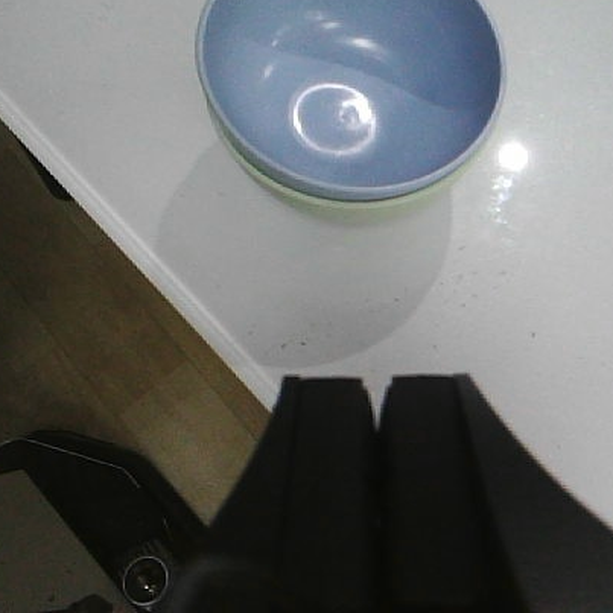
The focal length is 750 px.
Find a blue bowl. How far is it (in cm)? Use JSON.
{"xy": [349, 57], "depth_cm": 38.3}
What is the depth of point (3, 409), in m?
1.07
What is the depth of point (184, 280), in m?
0.35
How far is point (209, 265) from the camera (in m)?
0.36
